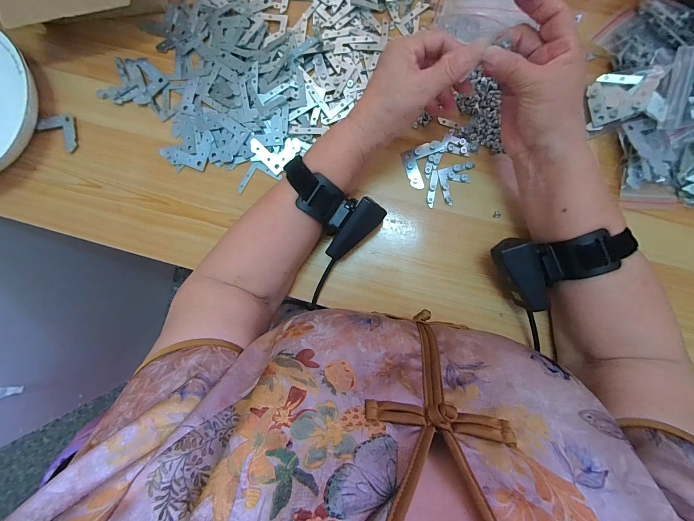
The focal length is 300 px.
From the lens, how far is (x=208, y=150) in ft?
1.164

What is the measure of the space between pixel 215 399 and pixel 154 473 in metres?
0.044

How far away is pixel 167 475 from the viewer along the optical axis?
0.136 m

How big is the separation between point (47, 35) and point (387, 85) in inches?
18.82

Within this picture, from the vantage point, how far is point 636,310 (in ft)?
0.806

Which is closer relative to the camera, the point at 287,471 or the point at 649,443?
the point at 287,471

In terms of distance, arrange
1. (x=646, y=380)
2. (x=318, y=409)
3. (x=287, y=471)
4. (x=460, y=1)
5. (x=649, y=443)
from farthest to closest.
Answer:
(x=460, y=1) > (x=646, y=380) > (x=649, y=443) > (x=318, y=409) > (x=287, y=471)

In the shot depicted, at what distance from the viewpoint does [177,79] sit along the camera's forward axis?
0.367 metres

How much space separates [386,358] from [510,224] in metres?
0.216

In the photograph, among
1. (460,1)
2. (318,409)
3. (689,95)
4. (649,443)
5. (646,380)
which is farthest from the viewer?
(460,1)

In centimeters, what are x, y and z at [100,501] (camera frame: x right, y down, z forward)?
(-10.2, 9.9, 12.5)

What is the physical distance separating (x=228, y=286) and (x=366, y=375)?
14.9cm

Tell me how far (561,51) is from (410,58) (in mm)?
120

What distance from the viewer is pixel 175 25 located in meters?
0.372

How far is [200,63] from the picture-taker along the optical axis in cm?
36.3

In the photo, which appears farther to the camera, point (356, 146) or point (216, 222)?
point (216, 222)

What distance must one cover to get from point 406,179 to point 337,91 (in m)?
0.129

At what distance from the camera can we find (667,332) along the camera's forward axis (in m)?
0.243

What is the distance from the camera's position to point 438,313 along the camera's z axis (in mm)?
328

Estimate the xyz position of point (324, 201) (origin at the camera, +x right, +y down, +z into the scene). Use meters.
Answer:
(-0.020, -0.053, 0.271)

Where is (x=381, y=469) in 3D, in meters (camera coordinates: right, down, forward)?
(0.017, 0.106, 0.152)

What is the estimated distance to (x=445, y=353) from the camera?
22.0 centimetres

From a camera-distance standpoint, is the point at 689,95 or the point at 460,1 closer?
the point at 689,95
